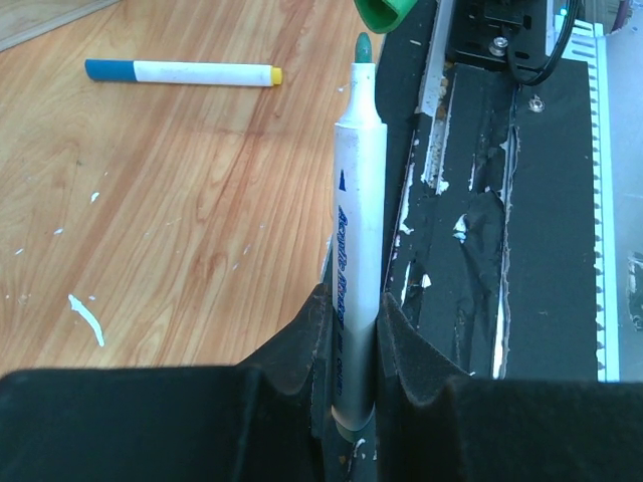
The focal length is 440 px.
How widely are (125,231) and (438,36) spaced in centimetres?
25.0

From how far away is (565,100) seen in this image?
0.28m

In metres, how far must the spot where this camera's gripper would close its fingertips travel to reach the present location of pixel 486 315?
0.11

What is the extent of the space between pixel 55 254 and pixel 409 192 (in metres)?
0.20

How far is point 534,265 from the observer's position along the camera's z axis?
236mm

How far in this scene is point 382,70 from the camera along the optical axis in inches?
11.99

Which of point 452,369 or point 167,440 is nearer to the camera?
point 167,440

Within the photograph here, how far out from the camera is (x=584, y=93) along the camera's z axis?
0.29 metres

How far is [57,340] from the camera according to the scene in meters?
0.22

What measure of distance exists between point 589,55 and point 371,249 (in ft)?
1.00

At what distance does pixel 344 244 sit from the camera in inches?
4.15

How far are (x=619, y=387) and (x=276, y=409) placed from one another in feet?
0.10

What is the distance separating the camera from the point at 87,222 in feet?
0.82

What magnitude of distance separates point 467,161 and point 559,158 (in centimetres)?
6.0

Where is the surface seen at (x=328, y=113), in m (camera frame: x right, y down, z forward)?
(0.005, -0.082, 0.282)

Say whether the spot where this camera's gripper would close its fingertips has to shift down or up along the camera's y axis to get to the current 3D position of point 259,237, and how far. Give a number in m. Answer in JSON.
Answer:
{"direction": "up", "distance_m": 0.022}

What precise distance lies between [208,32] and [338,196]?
26.1 centimetres

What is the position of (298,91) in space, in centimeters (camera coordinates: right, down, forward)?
(-1.4, -9.8, 28.9)

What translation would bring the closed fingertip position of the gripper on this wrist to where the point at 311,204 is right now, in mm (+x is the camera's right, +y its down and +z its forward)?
(-18, -41, 106)

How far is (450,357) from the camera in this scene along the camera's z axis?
21.9 centimetres

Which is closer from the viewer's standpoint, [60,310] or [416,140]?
[60,310]

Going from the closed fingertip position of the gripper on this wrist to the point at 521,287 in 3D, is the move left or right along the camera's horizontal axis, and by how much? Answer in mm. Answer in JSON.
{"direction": "right", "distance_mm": 98}

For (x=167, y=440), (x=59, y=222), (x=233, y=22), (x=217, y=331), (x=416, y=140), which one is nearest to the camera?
(x=167, y=440)

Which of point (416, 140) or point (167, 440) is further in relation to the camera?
point (416, 140)

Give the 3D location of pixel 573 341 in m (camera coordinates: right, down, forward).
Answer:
(0.134, 0.054, 0.218)

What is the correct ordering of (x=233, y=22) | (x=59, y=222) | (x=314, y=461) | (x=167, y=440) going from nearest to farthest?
(x=167, y=440) < (x=314, y=461) < (x=59, y=222) < (x=233, y=22)

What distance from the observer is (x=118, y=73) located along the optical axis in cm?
28.5
